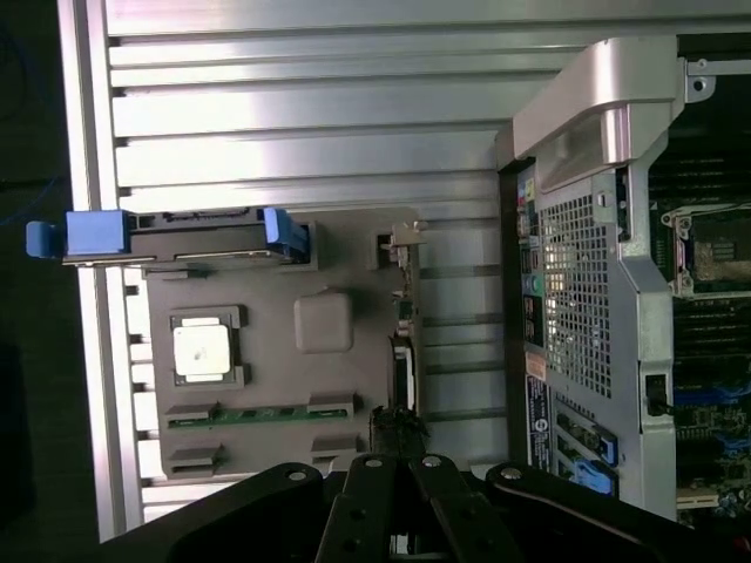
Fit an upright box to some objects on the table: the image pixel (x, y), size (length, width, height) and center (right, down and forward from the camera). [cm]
1. silver computer case: [593, 136]; [23.2, 4.4, 16.9]; [13.0, 0.2, 29.8] cm

